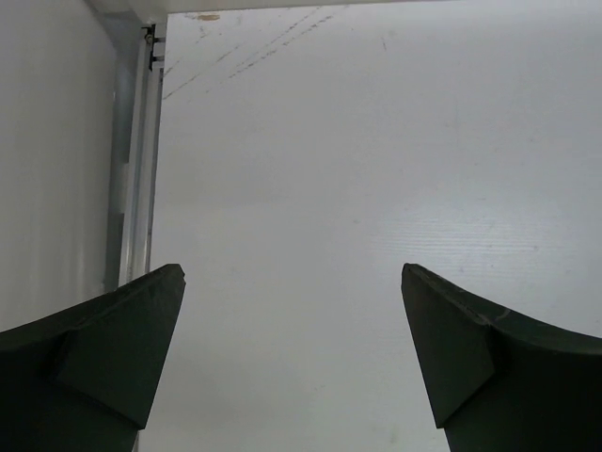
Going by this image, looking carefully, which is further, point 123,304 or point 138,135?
point 138,135

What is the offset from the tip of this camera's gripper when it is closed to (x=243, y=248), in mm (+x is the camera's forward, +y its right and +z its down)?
(289, -66, 4)

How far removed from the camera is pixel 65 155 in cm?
42.7

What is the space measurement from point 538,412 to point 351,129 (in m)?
0.42

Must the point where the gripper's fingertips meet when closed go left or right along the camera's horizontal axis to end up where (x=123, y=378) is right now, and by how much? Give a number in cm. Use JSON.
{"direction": "left", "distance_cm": 4.5}

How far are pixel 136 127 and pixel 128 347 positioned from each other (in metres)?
0.47

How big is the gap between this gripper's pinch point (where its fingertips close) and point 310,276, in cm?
28.2

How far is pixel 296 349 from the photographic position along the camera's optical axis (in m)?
0.41

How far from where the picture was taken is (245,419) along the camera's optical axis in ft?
1.33

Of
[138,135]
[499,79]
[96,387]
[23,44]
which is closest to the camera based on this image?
[96,387]

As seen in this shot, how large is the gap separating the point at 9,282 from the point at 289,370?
0.949 ft

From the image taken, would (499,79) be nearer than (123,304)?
No

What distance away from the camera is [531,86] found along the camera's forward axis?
1.487 feet

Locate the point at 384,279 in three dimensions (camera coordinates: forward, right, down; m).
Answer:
(0.423, 0.093, 0.055)

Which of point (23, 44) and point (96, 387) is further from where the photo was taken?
point (23, 44)

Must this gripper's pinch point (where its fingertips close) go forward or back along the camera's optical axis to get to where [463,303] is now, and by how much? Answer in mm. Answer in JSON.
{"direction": "back", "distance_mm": 53}

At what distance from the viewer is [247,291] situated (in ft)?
1.41

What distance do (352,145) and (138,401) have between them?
0.39m

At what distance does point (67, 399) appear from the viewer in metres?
0.08

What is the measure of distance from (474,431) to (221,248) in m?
0.38

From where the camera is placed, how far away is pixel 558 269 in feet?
1.36

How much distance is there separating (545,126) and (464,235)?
0.563 feet

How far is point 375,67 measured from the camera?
1.537 feet

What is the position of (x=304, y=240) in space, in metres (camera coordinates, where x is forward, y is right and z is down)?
(0.436, 0.001, 0.011)

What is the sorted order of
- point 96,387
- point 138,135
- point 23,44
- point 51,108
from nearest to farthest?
point 96,387 < point 23,44 < point 51,108 < point 138,135

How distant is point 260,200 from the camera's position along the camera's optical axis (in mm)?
447

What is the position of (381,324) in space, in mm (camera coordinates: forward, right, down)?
(415, 88, 105)
